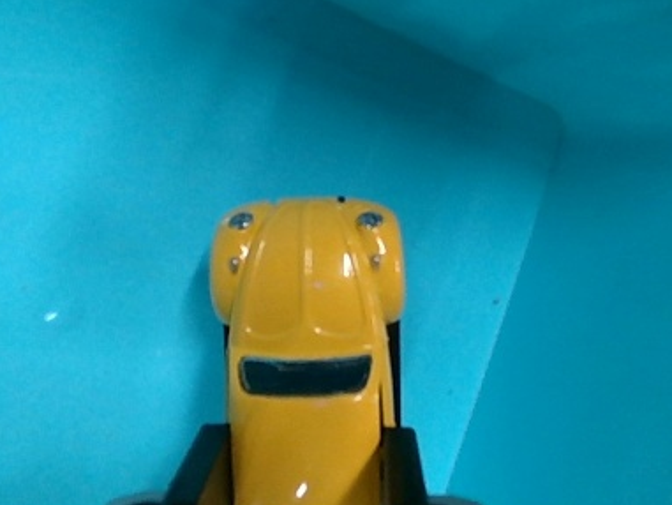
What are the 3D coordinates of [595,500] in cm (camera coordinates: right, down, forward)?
(8.0, 7.6, 21.1)

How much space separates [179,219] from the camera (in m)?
0.202

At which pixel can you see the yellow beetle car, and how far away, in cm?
(306,391), 15.1 cm

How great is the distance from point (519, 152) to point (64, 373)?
0.169 meters

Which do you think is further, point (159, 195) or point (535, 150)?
point (535, 150)

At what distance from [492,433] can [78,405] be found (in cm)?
14.4

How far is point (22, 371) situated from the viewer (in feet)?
0.631

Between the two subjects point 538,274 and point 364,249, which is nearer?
point 364,249

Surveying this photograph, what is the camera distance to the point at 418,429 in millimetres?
255

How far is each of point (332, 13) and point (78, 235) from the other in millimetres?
100

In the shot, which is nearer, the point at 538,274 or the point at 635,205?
the point at 635,205

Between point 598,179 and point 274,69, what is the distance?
119mm

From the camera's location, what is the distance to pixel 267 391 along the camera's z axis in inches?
5.96

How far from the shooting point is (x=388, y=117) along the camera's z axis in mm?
224

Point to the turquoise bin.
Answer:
(669, 320)

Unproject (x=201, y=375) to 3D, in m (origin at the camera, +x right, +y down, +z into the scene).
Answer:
(-0.041, 0.038, 0.215)

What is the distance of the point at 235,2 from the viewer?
0.643ft

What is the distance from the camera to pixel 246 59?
201 mm

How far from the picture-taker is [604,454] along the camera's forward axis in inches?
8.31
